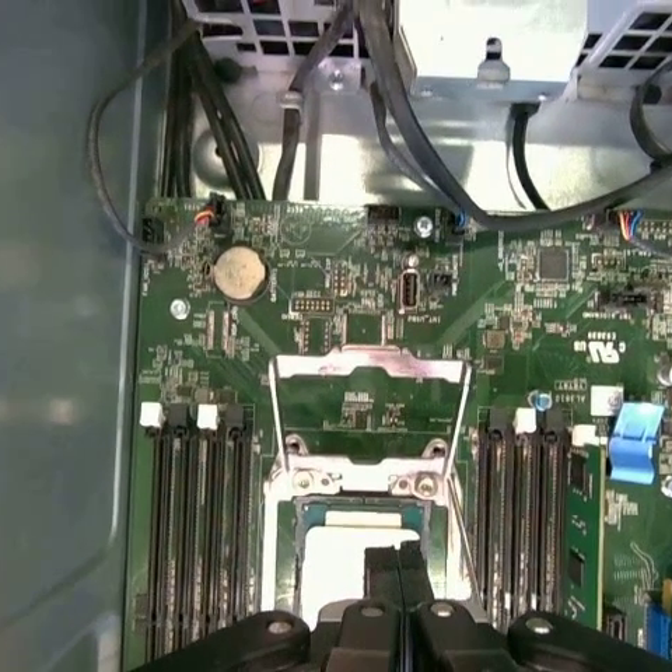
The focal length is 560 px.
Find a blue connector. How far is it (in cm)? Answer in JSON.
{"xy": [634, 437], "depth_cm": 21.3}
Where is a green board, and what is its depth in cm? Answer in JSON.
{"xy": [522, 308], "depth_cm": 21.9}
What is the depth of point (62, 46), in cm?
15.9
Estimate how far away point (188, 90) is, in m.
0.23
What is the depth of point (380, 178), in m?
0.23
